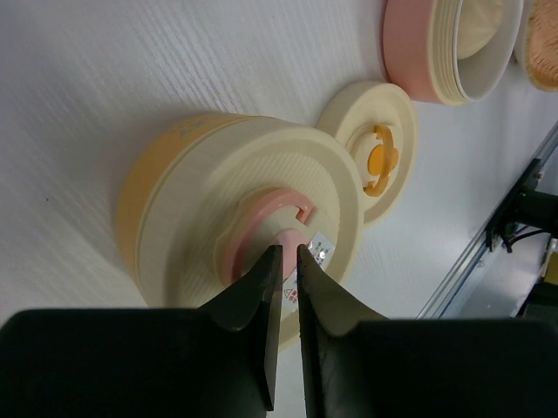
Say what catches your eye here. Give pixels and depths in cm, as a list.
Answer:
- lidded yellow container (131, 218): 13.7 cm

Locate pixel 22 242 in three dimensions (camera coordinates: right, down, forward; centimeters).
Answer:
(-11.1, 1.4, 14.3)

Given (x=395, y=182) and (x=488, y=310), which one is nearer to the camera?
(x=395, y=182)

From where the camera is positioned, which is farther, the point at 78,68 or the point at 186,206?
the point at 78,68

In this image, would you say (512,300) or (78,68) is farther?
(512,300)

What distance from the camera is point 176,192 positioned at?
0.120 metres

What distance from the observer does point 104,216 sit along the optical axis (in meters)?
0.162

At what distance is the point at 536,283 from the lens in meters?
1.074

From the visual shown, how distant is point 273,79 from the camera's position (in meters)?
0.201

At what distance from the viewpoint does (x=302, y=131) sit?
0.462ft

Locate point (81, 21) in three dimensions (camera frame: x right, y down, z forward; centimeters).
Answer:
(-8.0, -7.5, 13.4)

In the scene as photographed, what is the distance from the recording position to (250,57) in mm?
187

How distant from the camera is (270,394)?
10.9cm

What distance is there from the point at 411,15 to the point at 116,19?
18.5 cm

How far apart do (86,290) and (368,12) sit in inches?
9.69

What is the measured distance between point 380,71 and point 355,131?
0.058 m

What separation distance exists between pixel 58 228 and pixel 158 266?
0.217ft

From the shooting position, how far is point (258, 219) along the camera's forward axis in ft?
0.442
